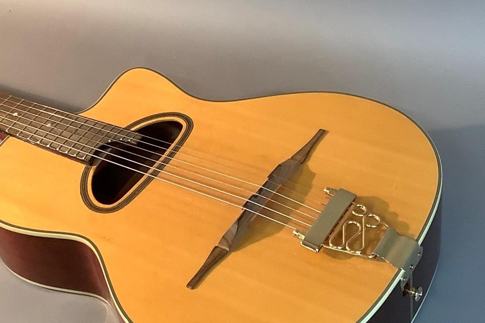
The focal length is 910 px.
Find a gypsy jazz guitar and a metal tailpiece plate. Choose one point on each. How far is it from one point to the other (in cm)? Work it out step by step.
Gypsy jazz guitar: pixel (200, 226), depth ≈ 112.7 cm
Metal tailpiece plate: pixel (328, 219), depth ≈ 107.0 cm
Difference in the image plane ≈ 14.5 cm
Depth difference = 112.7 − 107.0 = 5.7 cm
Distance = √(difference in the image plane² + depth difference²) = √(14.5² + 5.7²) = 15.6 cm
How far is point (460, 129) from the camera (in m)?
1.38
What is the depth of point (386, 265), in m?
1.03
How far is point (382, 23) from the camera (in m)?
1.49
